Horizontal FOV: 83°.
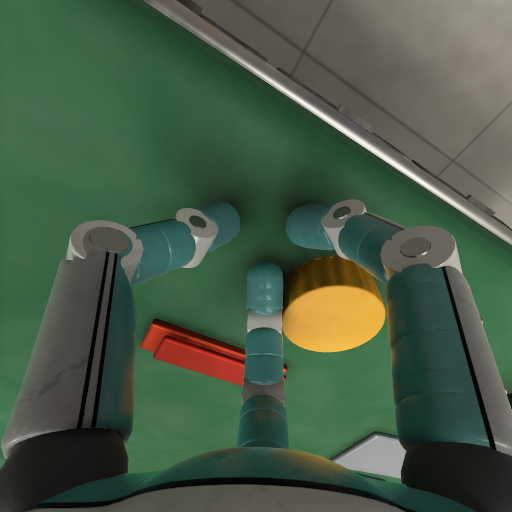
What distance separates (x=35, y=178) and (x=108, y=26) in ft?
0.233

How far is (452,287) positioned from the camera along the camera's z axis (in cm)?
6.4

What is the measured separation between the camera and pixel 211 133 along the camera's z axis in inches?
4.44

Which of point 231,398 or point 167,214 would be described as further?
point 231,398

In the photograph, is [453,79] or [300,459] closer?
[300,459]

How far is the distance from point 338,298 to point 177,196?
88 millimetres

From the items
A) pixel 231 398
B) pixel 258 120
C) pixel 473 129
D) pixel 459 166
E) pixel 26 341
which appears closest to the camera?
pixel 258 120

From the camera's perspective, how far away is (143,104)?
4.22 inches

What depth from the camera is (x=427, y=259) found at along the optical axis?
71mm

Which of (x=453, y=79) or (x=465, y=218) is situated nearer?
(x=465, y=218)

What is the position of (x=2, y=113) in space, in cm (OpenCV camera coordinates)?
(-9.7, -5.5, 11.1)

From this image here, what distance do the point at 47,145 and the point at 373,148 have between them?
0.522ft

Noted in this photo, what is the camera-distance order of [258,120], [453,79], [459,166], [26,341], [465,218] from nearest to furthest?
[258,120]
[465,218]
[26,341]
[453,79]
[459,166]

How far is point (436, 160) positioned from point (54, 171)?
3.657 ft

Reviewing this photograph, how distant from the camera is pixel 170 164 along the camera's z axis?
12.1cm

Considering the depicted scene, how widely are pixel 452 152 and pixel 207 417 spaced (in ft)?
3.530

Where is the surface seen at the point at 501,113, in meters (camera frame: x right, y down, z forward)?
(0.736, -0.427, 0.866)

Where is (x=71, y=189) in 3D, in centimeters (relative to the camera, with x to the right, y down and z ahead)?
(-8.3, -3.0, 12.9)

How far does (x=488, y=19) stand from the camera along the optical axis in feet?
2.413

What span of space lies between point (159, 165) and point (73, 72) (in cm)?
4.1

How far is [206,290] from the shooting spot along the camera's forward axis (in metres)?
0.166

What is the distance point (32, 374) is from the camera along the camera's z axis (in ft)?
0.170

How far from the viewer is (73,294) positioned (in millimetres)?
62
